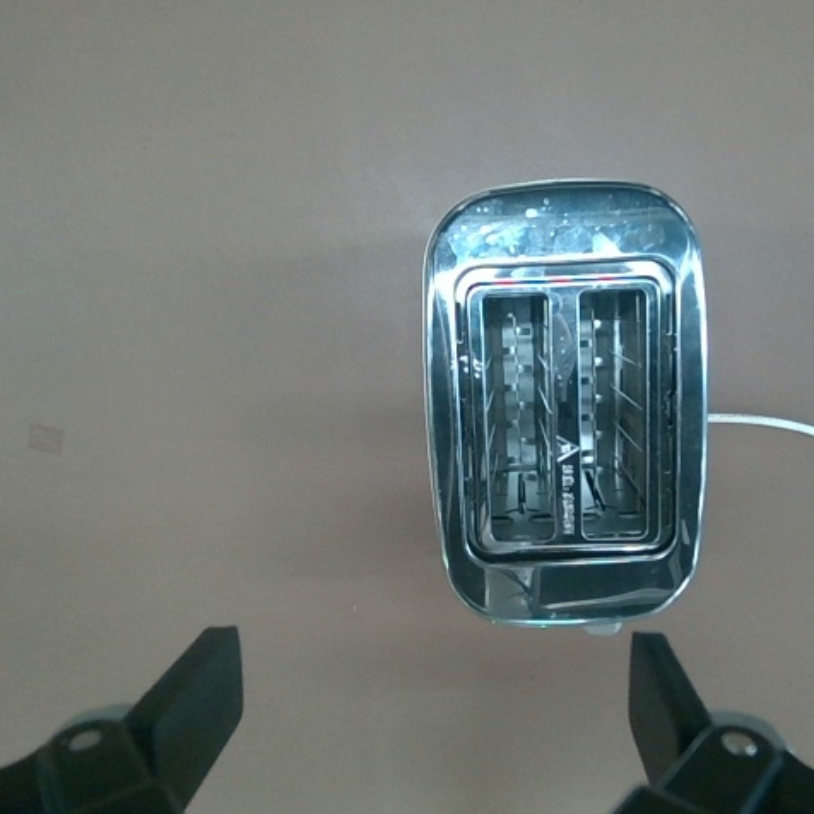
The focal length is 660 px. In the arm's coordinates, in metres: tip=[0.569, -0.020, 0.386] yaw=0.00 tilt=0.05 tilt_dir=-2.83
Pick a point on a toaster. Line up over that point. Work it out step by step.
Toaster: at (563, 423)
Where the gripper would land: (481, 464)
Offset right in the image ≈ 0.046 m
Offset up in the image ≈ 0.023 m
Image right, in the arm's axes = (cos(yaw), sin(yaw)) = (cos(0.00), sin(0.00)) = (1.000, 0.000)
Image up, in the arm's axes = (-sin(yaw), cos(yaw)) = (0.000, 1.000)
Move = offset right * image right + offset up * image up = 0.046 * (1.000, 0.000) + 0.023 * (0.000, 1.000) = (0.046, 0.023) m
Target = tip + move = (0.569, -0.020) + (0.046, 0.023) = (0.615, 0.003) m
Distance to move = sqrt(0.046^2 + 0.023^2) = 0.051 m
Lined up already (within 0.02 m)? 0.051 >= 0.02, so no
